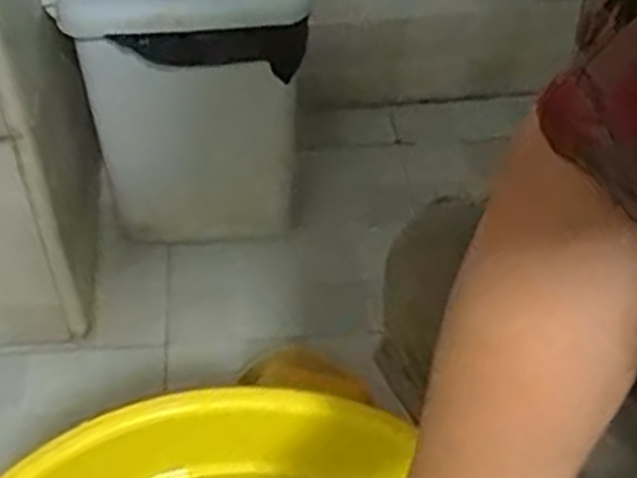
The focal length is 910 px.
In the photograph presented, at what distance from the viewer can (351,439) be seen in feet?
1.830

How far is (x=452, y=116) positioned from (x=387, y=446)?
0.720 m

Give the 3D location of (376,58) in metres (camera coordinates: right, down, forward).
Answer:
(0.072, -0.227, 1.142)

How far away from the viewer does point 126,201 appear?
95.5 centimetres

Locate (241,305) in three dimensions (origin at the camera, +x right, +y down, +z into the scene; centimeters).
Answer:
(-8.5, 7.2, 100.3)

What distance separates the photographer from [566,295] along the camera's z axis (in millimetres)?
360

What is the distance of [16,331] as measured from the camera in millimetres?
951

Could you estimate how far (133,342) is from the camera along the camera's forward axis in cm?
97.1

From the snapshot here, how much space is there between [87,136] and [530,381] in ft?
2.452

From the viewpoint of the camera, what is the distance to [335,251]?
1.070m

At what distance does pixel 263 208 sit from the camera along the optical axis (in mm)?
1043

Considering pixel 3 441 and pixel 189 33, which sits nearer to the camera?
pixel 189 33

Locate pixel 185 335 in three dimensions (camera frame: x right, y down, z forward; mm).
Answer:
(-140, 101, 960)

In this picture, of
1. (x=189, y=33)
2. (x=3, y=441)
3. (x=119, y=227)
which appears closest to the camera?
(x=189, y=33)

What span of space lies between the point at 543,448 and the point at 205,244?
0.752m

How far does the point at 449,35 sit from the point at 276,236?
1.090ft

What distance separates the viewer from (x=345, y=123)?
117.6 centimetres

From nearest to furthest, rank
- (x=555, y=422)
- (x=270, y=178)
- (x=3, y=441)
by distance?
(x=555, y=422), (x=3, y=441), (x=270, y=178)

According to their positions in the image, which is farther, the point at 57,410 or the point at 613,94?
the point at 57,410

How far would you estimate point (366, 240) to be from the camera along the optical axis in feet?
3.544

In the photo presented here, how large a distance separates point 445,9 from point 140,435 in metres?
0.732
